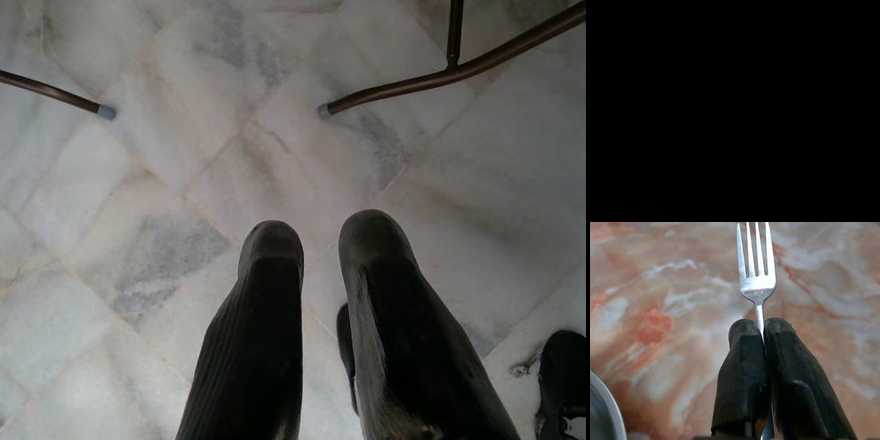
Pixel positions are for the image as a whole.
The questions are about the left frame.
**Along the viewing direction, how far away is the surface at (x=523, y=404)? I need it in cm.**
60.4 cm

**Depth reading at the surface at (x=545, y=288)? I need it in cm.**
61.6 cm

**Can you tell how far the pale floor tiles at (x=139, y=184) is from the camera? I need it in cm.**
71.1 cm

**Quick one: depth of the surface at (x=424, y=218)? I need it in cm.**
64.8 cm

**How far does the camera sit from the surface at (x=421, y=44)? I need it in cm.**
67.7 cm

**How far is the surface at (x=259, y=112) from where the picture was taken? I need it in cm.**
69.8 cm

**Say the depth of the surface at (x=56, y=345). I need it in cm.**
70.1 cm

**Depth of the surface at (x=192, y=190) from the viewer? I need it in cm.**
69.8 cm

